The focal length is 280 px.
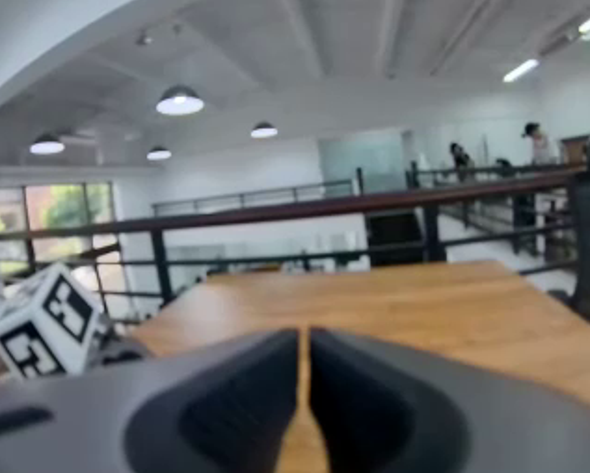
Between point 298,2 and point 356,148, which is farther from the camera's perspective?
point 356,148

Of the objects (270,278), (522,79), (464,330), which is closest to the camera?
(464,330)

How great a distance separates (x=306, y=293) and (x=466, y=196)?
2.378 feet

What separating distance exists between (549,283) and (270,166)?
5.70 metres

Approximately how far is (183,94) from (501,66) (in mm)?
6135

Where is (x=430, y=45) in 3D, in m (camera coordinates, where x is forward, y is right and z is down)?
(4.223, 2.607, -3.563)

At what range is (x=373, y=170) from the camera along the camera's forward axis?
6.43 metres

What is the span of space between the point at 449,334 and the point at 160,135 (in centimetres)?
751.4

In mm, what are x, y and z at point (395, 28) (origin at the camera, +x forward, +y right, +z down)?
(3641, 1652, -3346)

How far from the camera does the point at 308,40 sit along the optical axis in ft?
13.10

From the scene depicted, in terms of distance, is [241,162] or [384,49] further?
[241,162]

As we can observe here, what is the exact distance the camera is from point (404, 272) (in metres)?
0.84

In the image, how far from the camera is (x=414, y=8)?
3.13 metres

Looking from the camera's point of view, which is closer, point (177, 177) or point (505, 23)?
point (505, 23)

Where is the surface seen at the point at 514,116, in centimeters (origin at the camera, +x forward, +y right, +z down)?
(463.8, 469.7, -241.2)

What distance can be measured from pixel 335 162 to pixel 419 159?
1.97 meters

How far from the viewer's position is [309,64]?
4.96 m

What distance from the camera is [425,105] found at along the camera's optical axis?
5.31 metres

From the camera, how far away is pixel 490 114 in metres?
4.88

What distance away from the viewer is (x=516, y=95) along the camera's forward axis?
4504 mm

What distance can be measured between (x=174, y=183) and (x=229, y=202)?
1.64 m

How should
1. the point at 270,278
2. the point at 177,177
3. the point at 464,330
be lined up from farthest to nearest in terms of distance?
the point at 177,177 → the point at 270,278 → the point at 464,330

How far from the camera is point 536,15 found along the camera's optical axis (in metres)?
2.62
